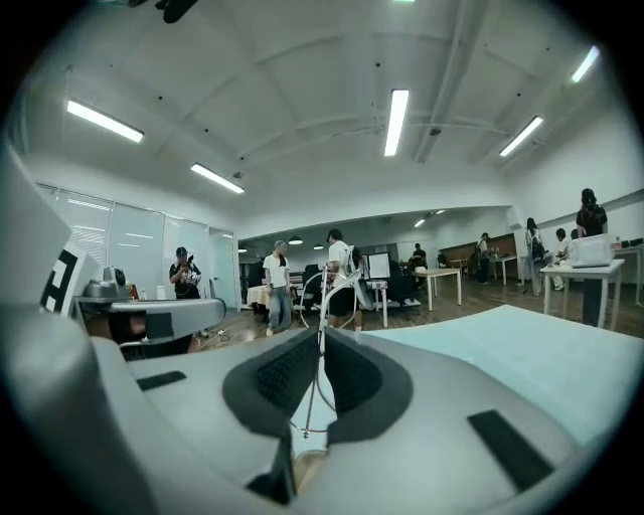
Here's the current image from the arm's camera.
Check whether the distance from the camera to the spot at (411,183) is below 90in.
nope
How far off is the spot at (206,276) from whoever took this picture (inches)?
approx. 123.7in
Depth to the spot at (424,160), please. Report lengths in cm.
approx. 281.1cm
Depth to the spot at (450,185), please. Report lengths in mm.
approx. 2761mm
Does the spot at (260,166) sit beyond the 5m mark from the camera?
nope
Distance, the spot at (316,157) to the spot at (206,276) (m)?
approx. 3.851m
